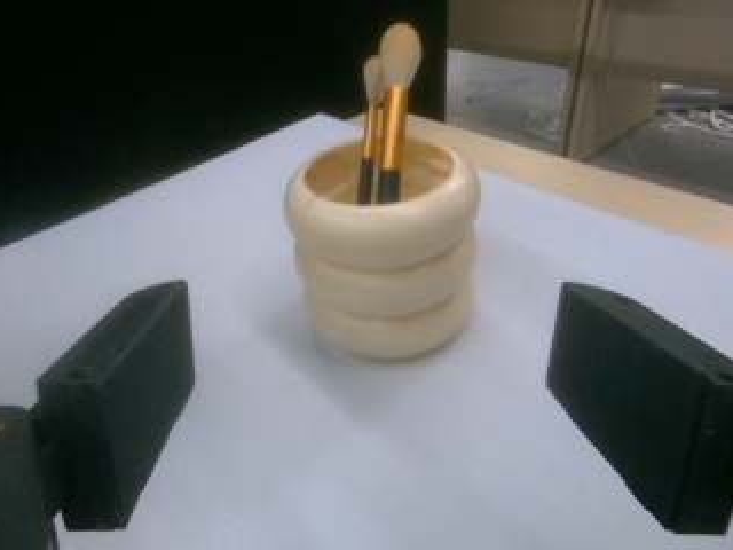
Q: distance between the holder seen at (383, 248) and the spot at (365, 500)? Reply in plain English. The distance is about 114 mm.
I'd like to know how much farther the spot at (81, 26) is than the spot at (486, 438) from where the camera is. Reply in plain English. About 176 mm further away.
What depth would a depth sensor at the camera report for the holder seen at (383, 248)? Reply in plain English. It's roughly 231 mm from the lens.
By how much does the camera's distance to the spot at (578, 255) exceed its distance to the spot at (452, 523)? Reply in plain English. Roughly 134 mm farther from the camera.
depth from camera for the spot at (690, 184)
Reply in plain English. Its depth is about 1622 mm.
